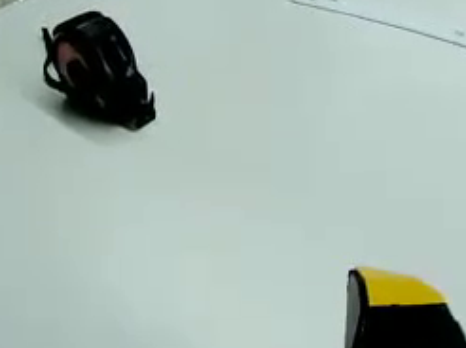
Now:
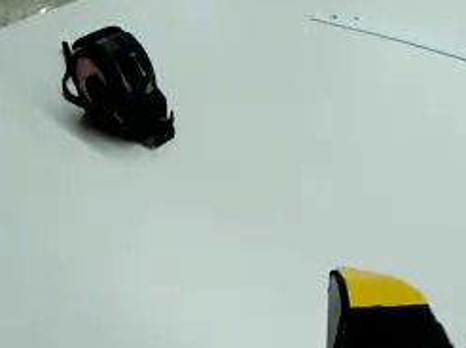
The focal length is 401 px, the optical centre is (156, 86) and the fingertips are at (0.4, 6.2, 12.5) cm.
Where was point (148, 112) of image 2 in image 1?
[129, 95]
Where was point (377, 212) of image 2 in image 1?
[364, 194]
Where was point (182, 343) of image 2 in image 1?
[174, 326]
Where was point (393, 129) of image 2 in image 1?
[375, 109]
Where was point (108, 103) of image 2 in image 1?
[90, 86]
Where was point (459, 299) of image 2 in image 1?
[458, 283]
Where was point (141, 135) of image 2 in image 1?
[122, 117]
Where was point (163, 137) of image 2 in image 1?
[144, 119]
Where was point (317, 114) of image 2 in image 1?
[298, 95]
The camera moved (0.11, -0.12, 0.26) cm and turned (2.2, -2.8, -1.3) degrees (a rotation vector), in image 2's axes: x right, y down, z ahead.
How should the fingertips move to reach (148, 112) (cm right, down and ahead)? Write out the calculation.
Match in image 1: (129, 95)
Lens distortion: small
With the camera's turn undone = (129, 95) rotated by (-2.2, 2.8, 1.3) degrees = (148, 110)
Parallax in y = 110 - 112 = -2 px, too small to triangulate
Depth by eye ≈ 32.9 cm
Right of the camera = (x - centre x) · depth / focal length = (148 - 156) · 32.9 / 401 = -0.7 cm
Down from the camera = (y - centre y) · depth / focal length = (112 - 86) · 32.9 / 401 = 2.1 cm
From the fingertips = (right, down, depth) - fingertips = (-0.7, 2.1, 32.9) - (0.4, 6.2, 12.5) = (-1.1, -4.1, 20.4) cm
Between the fingers? no
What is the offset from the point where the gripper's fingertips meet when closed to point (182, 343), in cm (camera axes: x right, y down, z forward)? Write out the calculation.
Match in image 1: (174, 326)
Lens distortion: too large to triangulate
Depth by eye ≈ 17.3 cm
Right of the camera ≈ 1.4 cm
Down from the camera ≈ 13.0 cm
From the fingertips = (right, down, depth) - fingertips = (1.4, 13.0, 17.3) - (0.4, 6.2, 12.5) = (1.0, 6.8, 4.8) cm
Between the fingers? no
